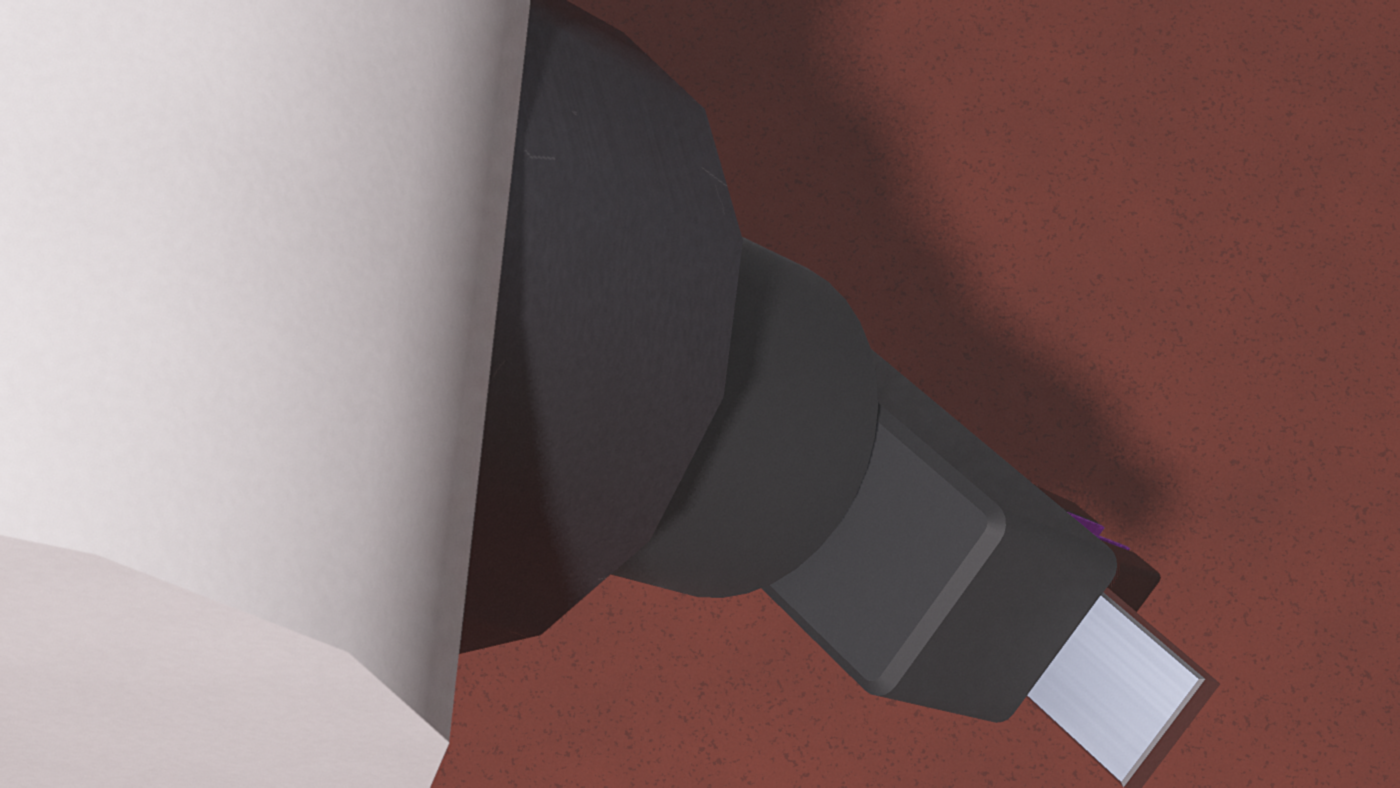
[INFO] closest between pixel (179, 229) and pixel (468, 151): pixel (179, 229)
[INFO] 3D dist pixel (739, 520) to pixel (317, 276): 113 mm
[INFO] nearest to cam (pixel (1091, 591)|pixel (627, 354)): pixel (627, 354)
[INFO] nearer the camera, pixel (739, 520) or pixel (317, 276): pixel (317, 276)
